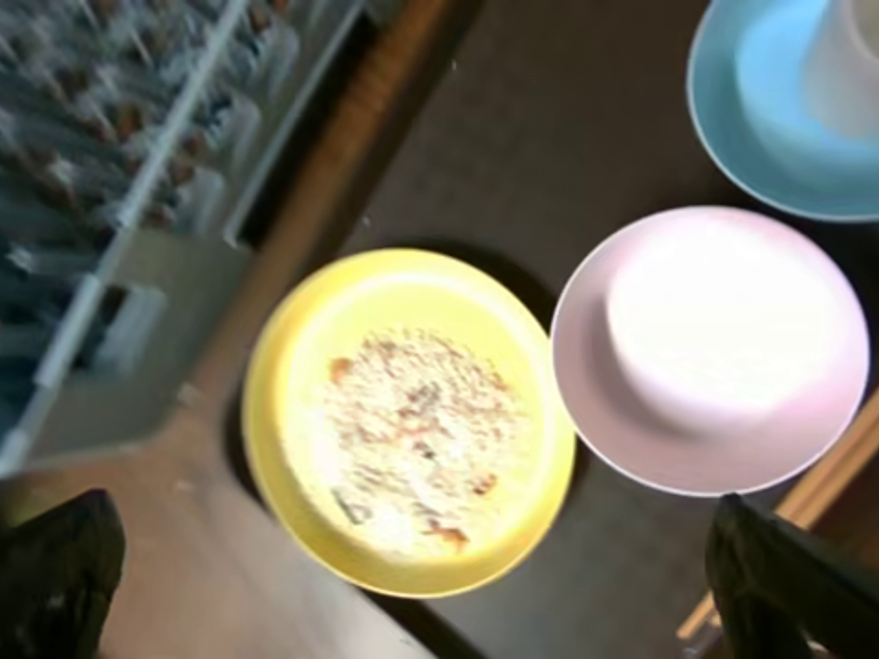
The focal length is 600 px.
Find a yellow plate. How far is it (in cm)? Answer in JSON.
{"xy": [389, 286], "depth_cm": 33.1}
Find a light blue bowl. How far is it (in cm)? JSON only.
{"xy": [837, 180], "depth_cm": 25.7}
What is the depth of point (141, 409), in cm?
37.0
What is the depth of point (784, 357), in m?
0.261
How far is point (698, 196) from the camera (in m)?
0.284
